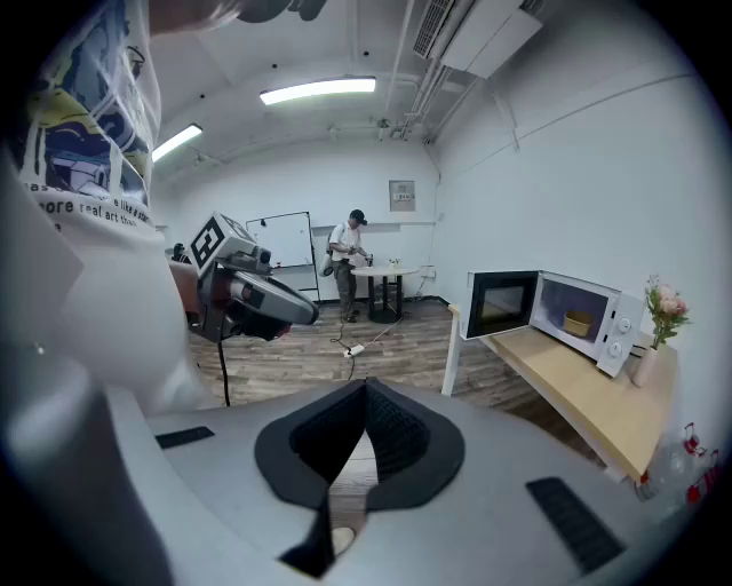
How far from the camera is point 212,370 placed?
1.35 meters

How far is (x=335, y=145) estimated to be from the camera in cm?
237.7

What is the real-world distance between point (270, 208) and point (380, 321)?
2628 mm

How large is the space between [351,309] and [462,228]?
1.99m

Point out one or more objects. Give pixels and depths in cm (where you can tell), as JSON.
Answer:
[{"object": "microwave", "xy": [594, 321]}, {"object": "person", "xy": [342, 264], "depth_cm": 229.7}, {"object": "round table", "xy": [383, 275]}]

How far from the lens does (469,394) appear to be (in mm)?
1077

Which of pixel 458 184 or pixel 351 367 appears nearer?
pixel 351 367

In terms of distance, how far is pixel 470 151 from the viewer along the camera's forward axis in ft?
5.36

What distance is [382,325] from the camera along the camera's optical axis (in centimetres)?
230.5

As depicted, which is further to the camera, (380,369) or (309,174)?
(309,174)

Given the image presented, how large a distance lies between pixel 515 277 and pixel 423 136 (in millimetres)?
3220

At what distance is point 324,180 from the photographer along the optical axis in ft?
8.33

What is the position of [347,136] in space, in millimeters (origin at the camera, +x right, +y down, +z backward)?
(-321, -2601, -2314)

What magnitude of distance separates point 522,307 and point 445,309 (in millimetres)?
2259

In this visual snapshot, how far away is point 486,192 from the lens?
1.59m

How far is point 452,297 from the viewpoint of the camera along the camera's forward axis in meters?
2.69

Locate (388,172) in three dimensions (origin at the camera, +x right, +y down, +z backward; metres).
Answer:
(0.371, -2.018, -2.564)

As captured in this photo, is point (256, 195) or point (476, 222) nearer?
point (476, 222)
